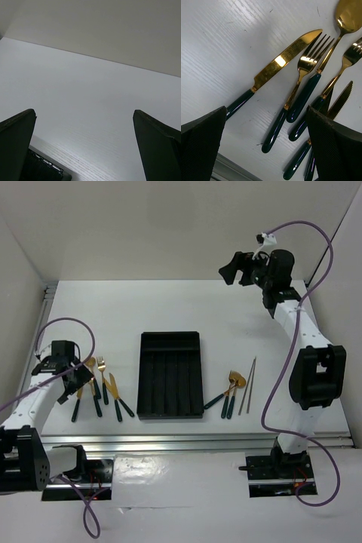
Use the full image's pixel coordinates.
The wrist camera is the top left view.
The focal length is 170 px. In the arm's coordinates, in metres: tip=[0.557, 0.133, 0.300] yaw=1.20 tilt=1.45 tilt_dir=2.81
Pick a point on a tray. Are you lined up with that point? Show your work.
Tray: at (47, 175)
Going straight down, the gripper lands at: (123, 165)
Error right in the image ≈ -0.156 m
Error up in the image ≈ -0.022 m
Image right, in the arm's axes = (cos(yaw), sin(yaw)) = (cos(1.20), sin(1.20)) = (0.362, 0.932)
Image up, in the arm's axes = (-sin(yaw), cos(yaw)) = (-0.932, 0.362)
Move = error right · image right + error up · image up = -0.156 · (0.362, 0.932) + (-0.022) · (-0.932, 0.362) = (-0.036, -0.153) m
Target = tip + move = (0.557, 0.133) + (-0.036, -0.153) = (0.521, -0.020) m
Length of the move = √((-0.036)² + (-0.153)²) = 0.157 m
Lined up (within 0.02 m)? 0.157 ≥ 0.02, so no
